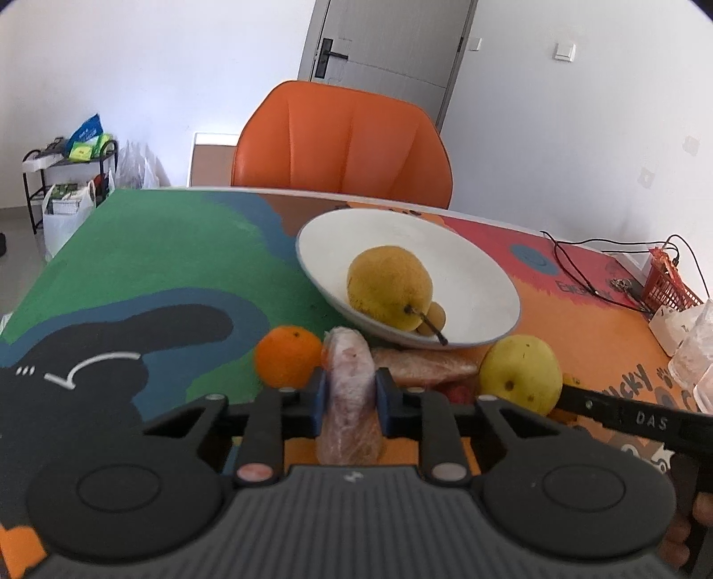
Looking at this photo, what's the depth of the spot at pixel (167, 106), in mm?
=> Roughly 1338 millimeters from the viewpoint.
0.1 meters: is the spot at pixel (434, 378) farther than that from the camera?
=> yes
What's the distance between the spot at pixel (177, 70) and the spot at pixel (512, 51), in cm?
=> roughly 166 centimeters
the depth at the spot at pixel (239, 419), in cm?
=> That's 9 centimeters.
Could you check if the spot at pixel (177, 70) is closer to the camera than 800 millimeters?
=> no
